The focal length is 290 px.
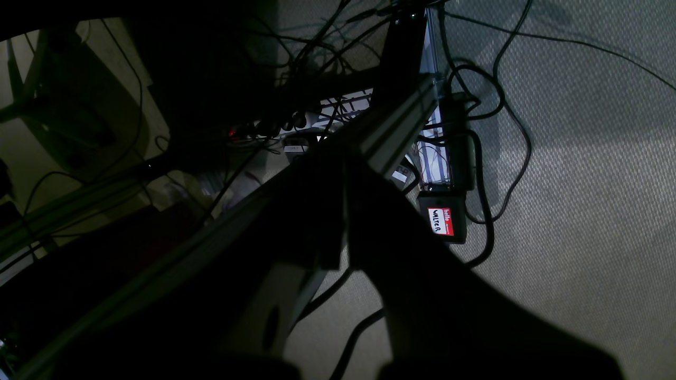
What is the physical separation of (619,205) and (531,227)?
0.477 ft

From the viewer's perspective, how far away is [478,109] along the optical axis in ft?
1.765

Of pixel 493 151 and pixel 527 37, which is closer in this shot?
pixel 527 37

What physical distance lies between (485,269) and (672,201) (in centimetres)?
34.6

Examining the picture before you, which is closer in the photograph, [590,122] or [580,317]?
[590,122]

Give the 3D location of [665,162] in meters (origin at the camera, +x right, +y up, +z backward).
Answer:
(0.536, 0.046, -0.464)

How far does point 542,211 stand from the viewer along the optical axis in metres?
0.576

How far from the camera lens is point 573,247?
58.3 centimetres

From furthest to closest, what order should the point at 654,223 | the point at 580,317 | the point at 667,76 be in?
the point at 580,317 → the point at 654,223 → the point at 667,76

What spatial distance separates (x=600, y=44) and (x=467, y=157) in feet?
0.815

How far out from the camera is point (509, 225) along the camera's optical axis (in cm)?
61.5

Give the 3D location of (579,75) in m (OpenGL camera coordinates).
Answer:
(0.384, 0.183, -0.457)

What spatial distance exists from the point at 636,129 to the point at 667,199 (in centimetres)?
14.3

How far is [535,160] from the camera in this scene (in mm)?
540

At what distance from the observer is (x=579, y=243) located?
1.887 feet

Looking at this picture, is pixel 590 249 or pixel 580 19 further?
pixel 590 249

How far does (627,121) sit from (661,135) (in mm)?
54

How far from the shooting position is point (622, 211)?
0.521 metres

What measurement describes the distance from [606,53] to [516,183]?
0.246 m

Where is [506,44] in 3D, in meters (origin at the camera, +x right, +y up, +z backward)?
(0.278, 0.242, -0.476)

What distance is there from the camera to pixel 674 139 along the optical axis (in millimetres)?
446

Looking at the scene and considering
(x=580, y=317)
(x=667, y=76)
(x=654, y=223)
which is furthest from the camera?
(x=580, y=317)

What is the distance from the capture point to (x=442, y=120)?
529 mm
